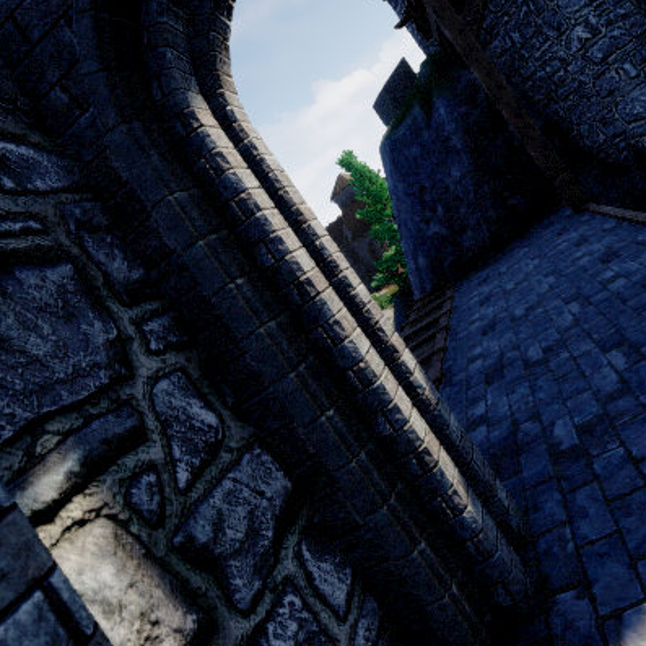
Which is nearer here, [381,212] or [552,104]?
[552,104]

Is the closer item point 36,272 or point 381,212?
point 36,272

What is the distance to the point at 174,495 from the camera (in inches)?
71.7

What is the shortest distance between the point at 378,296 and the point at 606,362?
41.2 metres

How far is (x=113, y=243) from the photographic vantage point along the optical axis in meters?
2.23

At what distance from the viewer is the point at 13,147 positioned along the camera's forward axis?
203 cm

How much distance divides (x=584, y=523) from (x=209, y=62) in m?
2.68

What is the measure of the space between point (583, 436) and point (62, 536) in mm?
2616

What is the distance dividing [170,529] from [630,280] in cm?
439

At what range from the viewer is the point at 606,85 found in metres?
9.77

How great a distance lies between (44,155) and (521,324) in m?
4.67

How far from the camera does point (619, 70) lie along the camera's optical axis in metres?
9.40

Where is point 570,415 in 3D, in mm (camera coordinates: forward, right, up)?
(3243, 1523, -550)

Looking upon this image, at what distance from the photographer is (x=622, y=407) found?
116 inches

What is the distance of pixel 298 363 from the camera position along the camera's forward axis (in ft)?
6.51

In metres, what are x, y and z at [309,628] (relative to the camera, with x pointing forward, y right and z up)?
(2.02, -0.04, -1.09)

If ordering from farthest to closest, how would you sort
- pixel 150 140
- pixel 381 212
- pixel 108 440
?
pixel 381 212
pixel 150 140
pixel 108 440

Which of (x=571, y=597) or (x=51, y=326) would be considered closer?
(x=51, y=326)

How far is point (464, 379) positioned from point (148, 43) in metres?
4.05

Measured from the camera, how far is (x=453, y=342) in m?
6.56

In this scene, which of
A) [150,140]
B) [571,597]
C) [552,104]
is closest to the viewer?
[150,140]

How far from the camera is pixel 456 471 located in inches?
89.8

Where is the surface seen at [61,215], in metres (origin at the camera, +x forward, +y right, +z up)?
(2.05, -1.04, 0.44)
